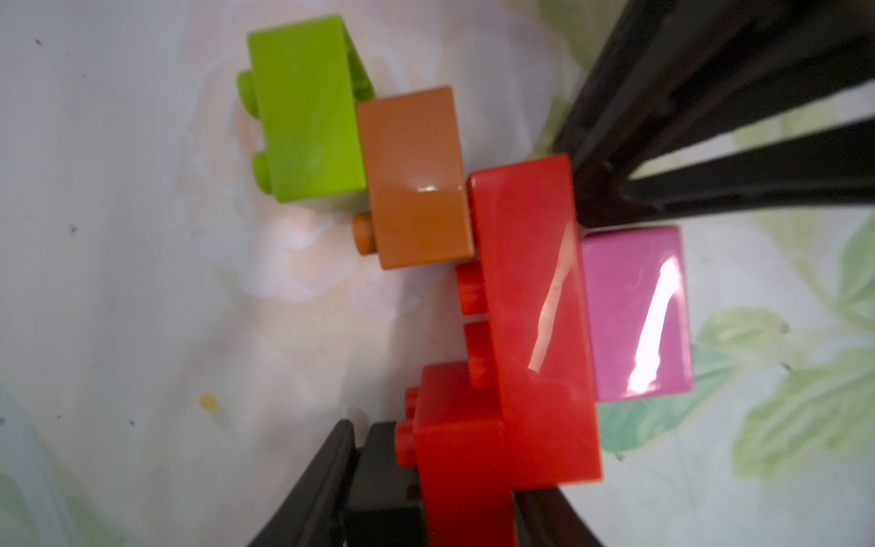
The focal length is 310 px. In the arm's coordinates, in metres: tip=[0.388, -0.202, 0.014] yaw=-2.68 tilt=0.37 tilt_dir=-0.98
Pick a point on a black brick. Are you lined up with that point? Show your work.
Black brick: at (379, 479)
Spot straight below the gripper: (428, 438)
Error right in the picture ≈ -0.012 m
Error up in the picture ≈ 0.000 m
Picture right, in the arm's axes = (cos(yaw), sin(yaw)) = (cos(-2.68), sin(-2.68)) = (-0.895, -0.445)
Picture up, in the arm's axes = (-sin(yaw), cos(yaw)) = (0.445, -0.895)
Move = error right × picture right + error up × picture up = -0.012 × (-0.895, -0.445) + 0.000 × (0.445, -0.895) = (0.011, 0.005) m
Goal = tip + move = (0.388, -0.202) + (0.011, 0.005) = (0.399, -0.197) m
Distance to move = √(0.011² + 0.005²) = 0.012 m
Lined up (within 0.02 m)? 0.012 < 0.02, so yes
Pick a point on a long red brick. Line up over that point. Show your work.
Long red brick: at (535, 379)
Spot straight below the gripper: (428, 438)
Error right in the picture ≈ 0.025 m
Error up in the picture ≈ 0.029 m
Picture right, in the arm's axes = (cos(yaw), sin(yaw)) = (cos(-2.68), sin(-2.68)) = (-0.895, -0.445)
Picture up, in the arm's axes = (-sin(yaw), cos(yaw)) = (0.445, -0.895)
Move = error right × picture right + error up × picture up = 0.025 × (-0.895, -0.445) + 0.029 × (0.445, -0.895) = (-0.009, -0.037) m
Goal = tip + move = (0.388, -0.202) + (-0.009, -0.037) = (0.379, -0.239) m
Distance to move = √((-0.009)² + (-0.037)²) = 0.038 m
Lined up to begin with (within 0.02 m)? 0.038 ≥ 0.02, so no
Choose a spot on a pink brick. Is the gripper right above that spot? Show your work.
Pink brick: at (635, 312)
Spot straight below the gripper: (428, 438)
Error right in the picture ≈ 0.047 m
Error up in the picture ≈ 0.043 m
Picture right, in the arm's axes = (cos(yaw), sin(yaw)) = (cos(-2.68), sin(-2.68)) = (-0.895, -0.445)
Picture up, in the arm's axes = (-sin(yaw), cos(yaw)) = (0.445, -0.895)
Move = error right × picture right + error up × picture up = 0.047 × (-0.895, -0.445) + 0.043 × (0.445, -0.895) = (-0.023, -0.059) m
Goal = tip + move = (0.388, -0.202) + (-0.023, -0.059) = (0.365, -0.261) m
Distance to move = √((-0.023)² + (-0.059)²) = 0.063 m
Lined up (within 0.02 m)? 0.063 ≥ 0.02, so no
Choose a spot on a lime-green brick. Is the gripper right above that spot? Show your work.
Lime-green brick: at (308, 110)
Spot straight below the gripper: (428, 438)
Error right in the picture ≈ -0.025 m
Error up in the picture ≈ 0.084 m
Picture right, in the arm's axes = (cos(yaw), sin(yaw)) = (cos(-2.68), sin(-2.68)) = (-0.895, -0.445)
Picture up, in the arm's axes = (-sin(yaw), cos(yaw)) = (0.445, -0.895)
Move = error right × picture right + error up × picture up = -0.025 × (-0.895, -0.445) + 0.084 × (0.445, -0.895) = (0.060, -0.064) m
Goal = tip + move = (0.388, -0.202) + (0.060, -0.064) = (0.448, -0.266) m
Distance to move = √(0.060² + (-0.064)²) = 0.088 m
Lined up (within 0.02 m)? 0.088 ≥ 0.02, so no
